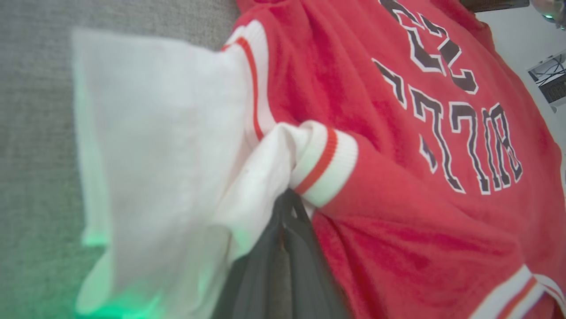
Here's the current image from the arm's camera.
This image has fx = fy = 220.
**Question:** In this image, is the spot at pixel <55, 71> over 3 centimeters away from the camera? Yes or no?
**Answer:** yes

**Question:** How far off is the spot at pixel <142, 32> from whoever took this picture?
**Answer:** Depth: 7.5 centimeters.

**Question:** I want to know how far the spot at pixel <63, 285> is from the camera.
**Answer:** 5.2 centimeters.

